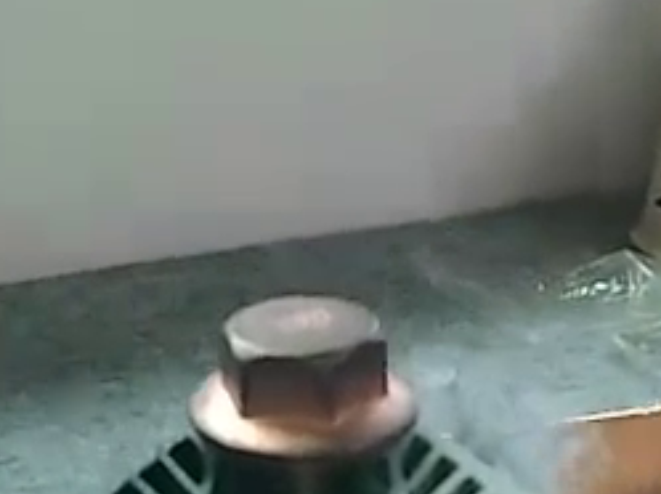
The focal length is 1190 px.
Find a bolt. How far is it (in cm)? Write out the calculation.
Location: (301, 357)
Opposite edges: (221, 359), (386, 359)
Size in the image = 386 − 221 = 165 px
True size ≈ 1.5 cm
Distance = focal length × true size ÷ size in the image = 1190 × 1.5 ÷ 165 = 10.8 cm
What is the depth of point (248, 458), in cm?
10.7
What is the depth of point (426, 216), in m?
0.643
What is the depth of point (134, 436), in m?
0.448
